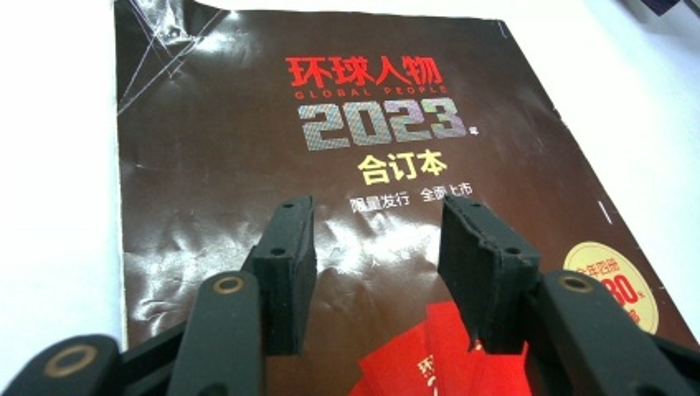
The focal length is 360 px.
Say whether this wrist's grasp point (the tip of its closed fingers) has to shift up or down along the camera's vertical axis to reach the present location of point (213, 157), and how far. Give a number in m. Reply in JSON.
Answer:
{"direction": "up", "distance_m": 0.022}

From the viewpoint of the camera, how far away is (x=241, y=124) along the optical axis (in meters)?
0.14

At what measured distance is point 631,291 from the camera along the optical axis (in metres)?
0.15

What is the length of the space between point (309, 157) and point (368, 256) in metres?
0.04

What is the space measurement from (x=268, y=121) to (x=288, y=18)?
6.1cm

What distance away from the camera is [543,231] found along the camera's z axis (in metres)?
0.15

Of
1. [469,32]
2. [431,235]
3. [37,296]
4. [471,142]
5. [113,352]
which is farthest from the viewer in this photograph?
[469,32]

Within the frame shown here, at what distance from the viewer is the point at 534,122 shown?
0.18 metres

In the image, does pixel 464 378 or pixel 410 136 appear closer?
pixel 464 378

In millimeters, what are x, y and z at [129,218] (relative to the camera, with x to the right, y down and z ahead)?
(-70, 7, 114)

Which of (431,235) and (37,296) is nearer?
(37,296)

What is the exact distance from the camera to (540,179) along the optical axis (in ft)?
0.55

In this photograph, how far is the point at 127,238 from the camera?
111 mm

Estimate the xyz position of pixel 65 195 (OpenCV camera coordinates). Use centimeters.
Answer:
(-9.1, -0.1, 11.4)

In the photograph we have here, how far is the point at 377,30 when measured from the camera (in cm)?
18.2

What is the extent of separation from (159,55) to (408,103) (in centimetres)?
10.6

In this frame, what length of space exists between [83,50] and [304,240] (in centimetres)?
12.4

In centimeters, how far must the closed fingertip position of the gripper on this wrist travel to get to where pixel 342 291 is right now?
2.8

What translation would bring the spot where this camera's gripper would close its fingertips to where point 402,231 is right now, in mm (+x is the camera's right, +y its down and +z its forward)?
(10, 5, 23)

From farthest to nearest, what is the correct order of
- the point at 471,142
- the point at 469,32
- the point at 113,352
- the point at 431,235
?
1. the point at 469,32
2. the point at 471,142
3. the point at 431,235
4. the point at 113,352

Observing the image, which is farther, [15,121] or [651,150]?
[651,150]

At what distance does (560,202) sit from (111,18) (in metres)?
0.21

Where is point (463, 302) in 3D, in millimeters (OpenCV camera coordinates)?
(27, 25, 87)

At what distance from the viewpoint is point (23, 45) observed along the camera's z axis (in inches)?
5.20

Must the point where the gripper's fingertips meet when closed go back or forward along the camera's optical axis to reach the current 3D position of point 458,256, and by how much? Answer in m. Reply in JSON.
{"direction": "back", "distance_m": 0.024}

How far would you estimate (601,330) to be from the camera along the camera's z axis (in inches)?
2.13

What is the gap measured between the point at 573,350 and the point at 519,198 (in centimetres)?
11.7
